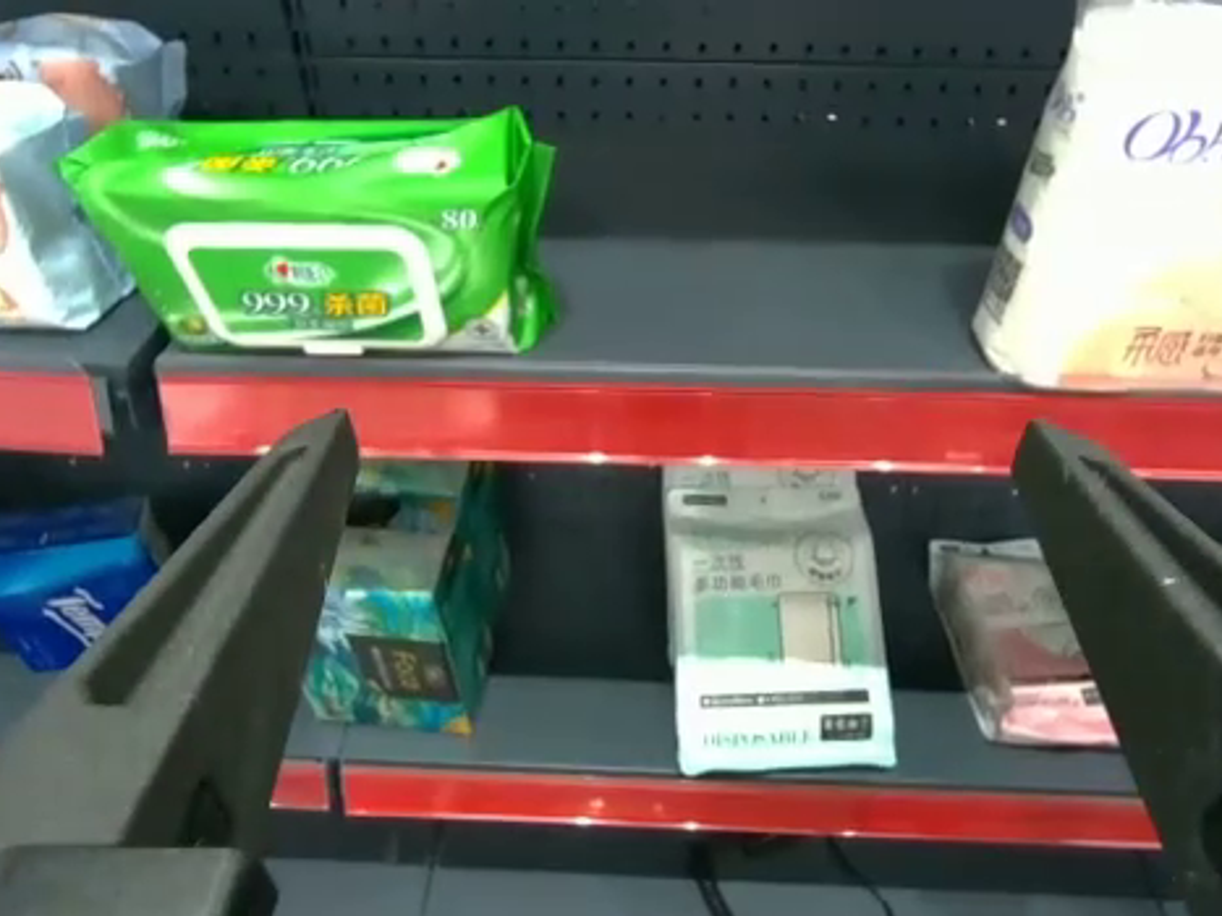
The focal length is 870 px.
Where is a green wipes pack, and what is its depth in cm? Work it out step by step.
Position in the image: (328, 234)
Edges: (104, 236), (541, 229)
Size in the image = sqrt((541 - 104)**2 + (236 - 229)**2) = 437 px
Actual size ~ 18.6 cm
Depth = focal length * actual size / size in the image = 870 * 18.6 / 437 = 37.0 cm
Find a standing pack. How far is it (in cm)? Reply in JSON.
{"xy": [1218, 181], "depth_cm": 34.8}
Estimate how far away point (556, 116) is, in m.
0.620
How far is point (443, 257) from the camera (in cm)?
37.7
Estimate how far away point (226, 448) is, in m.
0.428
